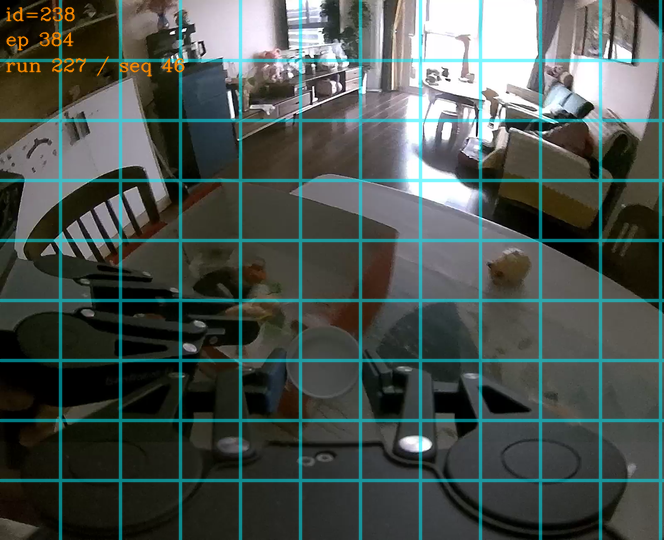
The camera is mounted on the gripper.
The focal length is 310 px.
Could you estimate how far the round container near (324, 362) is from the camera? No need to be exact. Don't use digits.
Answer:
One hundred thirty-three millimetres.
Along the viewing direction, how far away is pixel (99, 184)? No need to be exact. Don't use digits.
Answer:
Seven hundred five millimetres.
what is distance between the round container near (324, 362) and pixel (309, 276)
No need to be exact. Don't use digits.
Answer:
Three hundred eight millimetres.
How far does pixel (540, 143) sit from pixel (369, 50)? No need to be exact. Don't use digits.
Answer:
Three thousand three hundred sixty-nine millimetres.
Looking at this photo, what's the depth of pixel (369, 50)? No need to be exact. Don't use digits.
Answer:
Three thousand four hundred twenty-eight millimetres.
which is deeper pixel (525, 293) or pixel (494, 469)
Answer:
Pixel (525, 293).
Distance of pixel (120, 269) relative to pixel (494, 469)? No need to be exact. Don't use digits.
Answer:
Two hundred twenty-seven millimetres.
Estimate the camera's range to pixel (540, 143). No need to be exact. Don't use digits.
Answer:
One thousand two hundred ninety-two millimetres.
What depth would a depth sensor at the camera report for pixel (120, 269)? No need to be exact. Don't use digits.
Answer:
One hundred eighty-two millimetres.
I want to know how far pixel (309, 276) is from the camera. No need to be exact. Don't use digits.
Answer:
Four hundred thirty-six millimetres.
